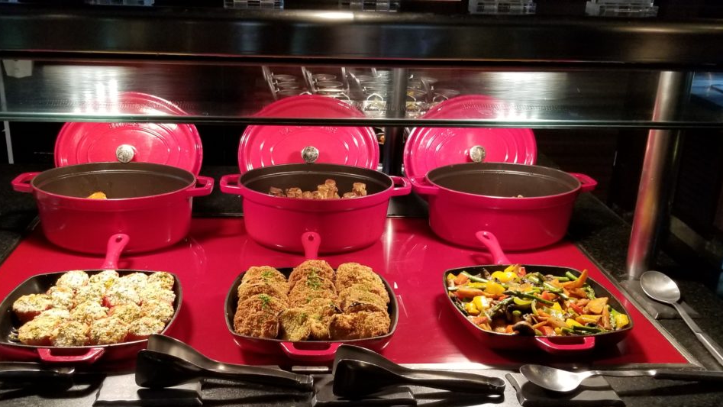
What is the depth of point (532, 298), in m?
1.400
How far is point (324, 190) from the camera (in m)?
1.788
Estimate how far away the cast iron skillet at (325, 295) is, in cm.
127.1
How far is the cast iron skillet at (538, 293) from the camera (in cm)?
130.1
